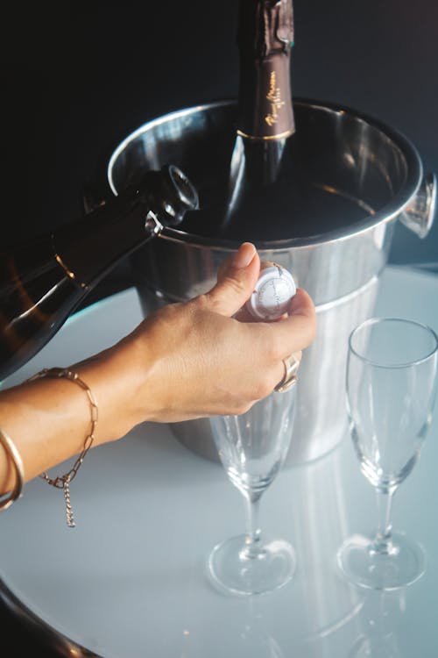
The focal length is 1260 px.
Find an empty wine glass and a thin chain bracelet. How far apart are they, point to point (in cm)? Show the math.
Empty wine glass: pixel (252, 477), depth ≈ 75.7 cm
Thin chain bracelet: pixel (88, 441), depth ≈ 69.8 cm
Offset across the image ≈ 9.7 cm
Depth offset = 75.7 - 69.8 = 5.9 cm
Total distance = sqrt(offset across the image^2 + depth offset^2) = sqrt(9.7^2 + 5.9^2) = 11.4 cm
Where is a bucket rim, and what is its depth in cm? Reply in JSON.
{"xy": [300, 241], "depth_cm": 75.2}
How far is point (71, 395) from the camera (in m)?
0.68
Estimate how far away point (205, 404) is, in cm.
71.2
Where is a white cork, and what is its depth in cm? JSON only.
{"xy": [271, 293], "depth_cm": 74.0}
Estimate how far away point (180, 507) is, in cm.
83.2
